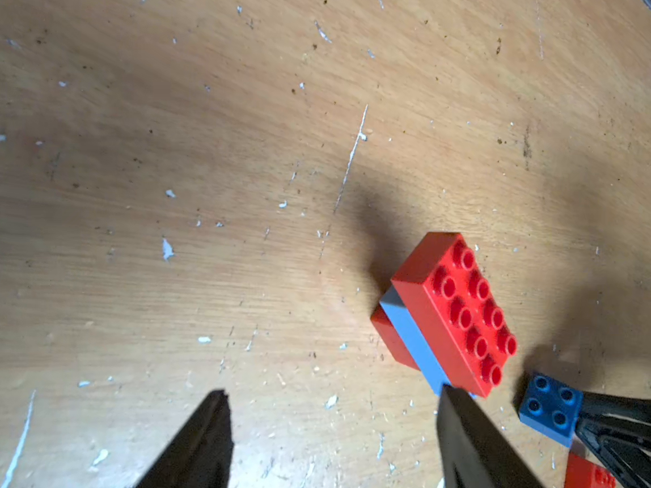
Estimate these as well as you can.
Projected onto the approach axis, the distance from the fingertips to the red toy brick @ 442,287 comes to 0.059 m.
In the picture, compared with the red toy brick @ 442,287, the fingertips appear lower.
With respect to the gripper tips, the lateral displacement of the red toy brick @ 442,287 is 0.046 m right.
